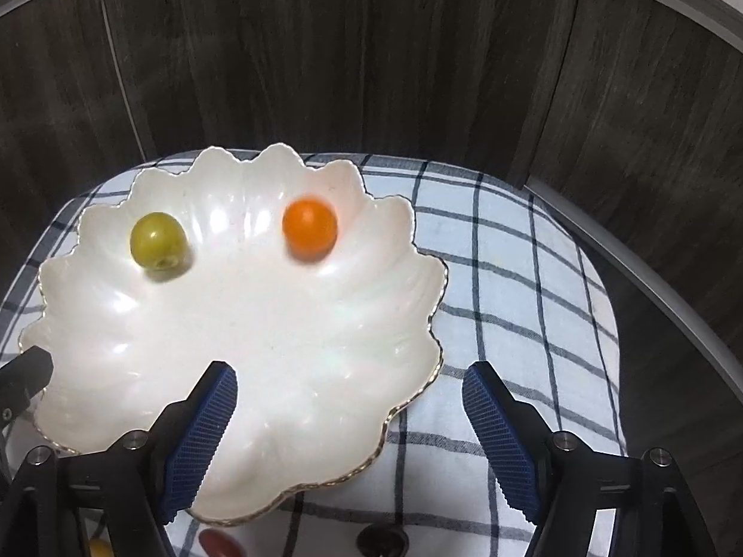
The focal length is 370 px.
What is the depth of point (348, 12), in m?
0.540
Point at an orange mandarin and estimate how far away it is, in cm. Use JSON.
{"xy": [310, 228], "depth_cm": 27.2}
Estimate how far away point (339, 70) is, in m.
0.620
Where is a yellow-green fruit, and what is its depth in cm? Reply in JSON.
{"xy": [158, 240], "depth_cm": 24.5}
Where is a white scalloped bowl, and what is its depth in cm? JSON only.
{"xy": [255, 331], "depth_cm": 25.2}
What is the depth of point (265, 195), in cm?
30.0
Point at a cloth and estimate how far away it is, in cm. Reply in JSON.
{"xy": [512, 283], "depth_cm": 28.6}
